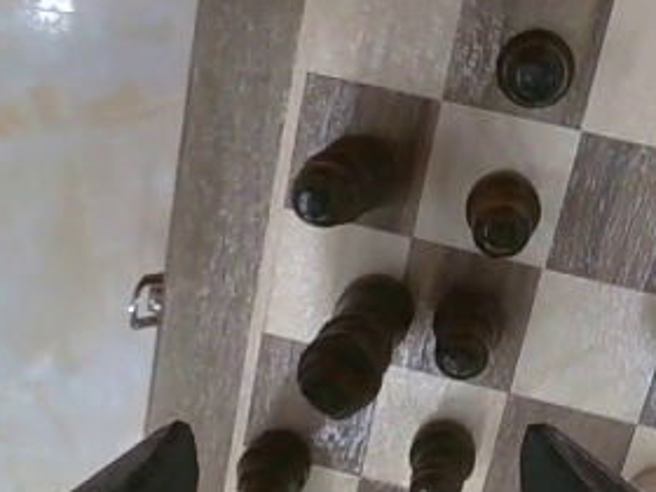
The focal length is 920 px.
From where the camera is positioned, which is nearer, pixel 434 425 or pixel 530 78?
pixel 530 78

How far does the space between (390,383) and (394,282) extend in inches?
0.98

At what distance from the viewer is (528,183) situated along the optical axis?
19.4cm

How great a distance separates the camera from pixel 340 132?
0.666 ft

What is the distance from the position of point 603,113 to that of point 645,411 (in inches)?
2.66

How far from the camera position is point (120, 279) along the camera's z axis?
0.249 m

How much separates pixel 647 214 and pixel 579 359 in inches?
1.40

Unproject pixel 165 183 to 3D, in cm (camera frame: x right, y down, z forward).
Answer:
(-4.1, -1.5, 24.0)

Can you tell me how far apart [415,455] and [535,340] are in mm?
38

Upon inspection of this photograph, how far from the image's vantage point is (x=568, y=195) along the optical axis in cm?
19.5

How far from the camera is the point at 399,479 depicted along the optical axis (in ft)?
0.718

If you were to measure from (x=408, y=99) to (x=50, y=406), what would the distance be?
5.48 inches

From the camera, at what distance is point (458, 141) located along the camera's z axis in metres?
0.198

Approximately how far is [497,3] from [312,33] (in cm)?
3.9

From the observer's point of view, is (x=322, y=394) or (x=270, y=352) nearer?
(x=322, y=394)

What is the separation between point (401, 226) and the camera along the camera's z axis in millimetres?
205

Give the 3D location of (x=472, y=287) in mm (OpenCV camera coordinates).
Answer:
(32, 9, 204)

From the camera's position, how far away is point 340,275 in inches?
8.28

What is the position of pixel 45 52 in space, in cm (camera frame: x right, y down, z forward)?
(-7.0, -4.8, 23.9)

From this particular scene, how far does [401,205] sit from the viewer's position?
0.204 metres
